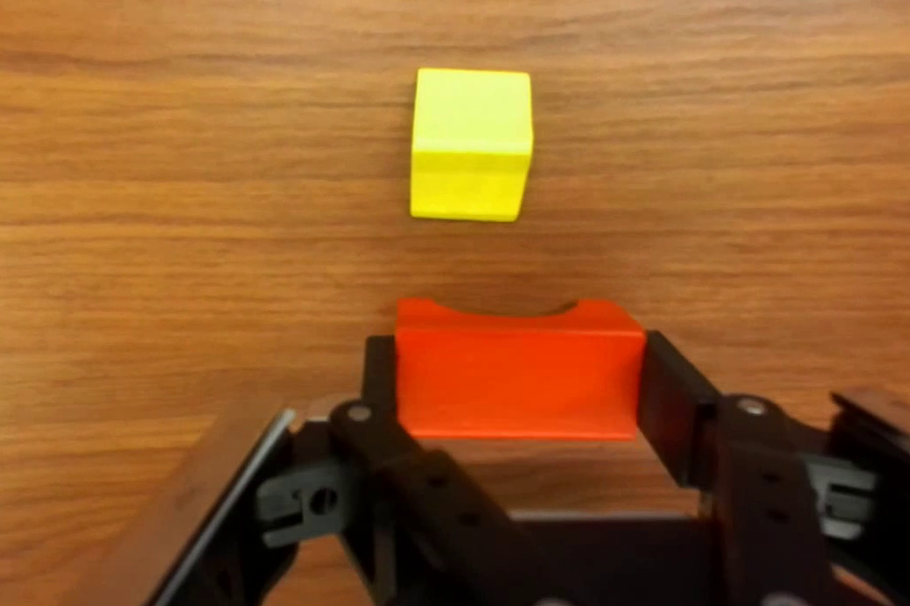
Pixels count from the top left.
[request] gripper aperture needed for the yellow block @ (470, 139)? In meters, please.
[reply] Something like 0.029 m.
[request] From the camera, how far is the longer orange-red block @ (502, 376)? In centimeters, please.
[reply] Roughly 15.7 cm.
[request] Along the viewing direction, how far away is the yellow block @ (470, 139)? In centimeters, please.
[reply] Around 15.8 cm.
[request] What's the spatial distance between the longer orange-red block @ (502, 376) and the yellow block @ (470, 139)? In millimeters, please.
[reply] It's about 59 mm.
